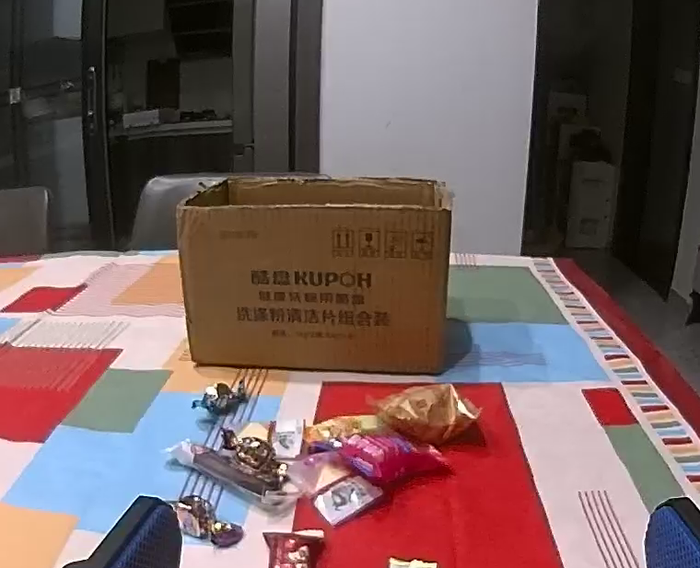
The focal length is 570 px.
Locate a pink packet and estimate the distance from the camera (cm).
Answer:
[388,457], 33.9 cm

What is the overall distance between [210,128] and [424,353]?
127.05 inches

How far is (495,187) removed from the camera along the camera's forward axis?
156.8 cm

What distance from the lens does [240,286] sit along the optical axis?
48.3cm

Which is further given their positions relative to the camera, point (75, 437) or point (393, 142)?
point (393, 142)

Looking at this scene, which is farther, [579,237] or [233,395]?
[579,237]

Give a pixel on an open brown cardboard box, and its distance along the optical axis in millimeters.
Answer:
(319, 287), 475 millimeters

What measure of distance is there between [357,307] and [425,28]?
3.986 ft

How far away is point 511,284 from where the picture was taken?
72.7cm

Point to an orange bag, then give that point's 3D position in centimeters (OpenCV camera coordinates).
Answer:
(429, 413), at (5.4, 8.9, 38.1)

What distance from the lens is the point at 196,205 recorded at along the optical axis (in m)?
0.469

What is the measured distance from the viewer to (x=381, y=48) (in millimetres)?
1465

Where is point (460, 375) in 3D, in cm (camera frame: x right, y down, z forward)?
(9.8, 8.1, 49.4)

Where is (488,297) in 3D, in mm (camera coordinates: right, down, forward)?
(170, 16, 685)

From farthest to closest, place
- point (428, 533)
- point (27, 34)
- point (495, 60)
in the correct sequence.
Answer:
point (27, 34), point (495, 60), point (428, 533)

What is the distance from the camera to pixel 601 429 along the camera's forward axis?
0.403m

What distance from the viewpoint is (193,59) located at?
372.5 centimetres

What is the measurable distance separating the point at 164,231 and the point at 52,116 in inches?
44.26

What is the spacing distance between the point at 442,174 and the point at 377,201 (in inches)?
40.58

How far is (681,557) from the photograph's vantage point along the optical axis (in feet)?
0.263
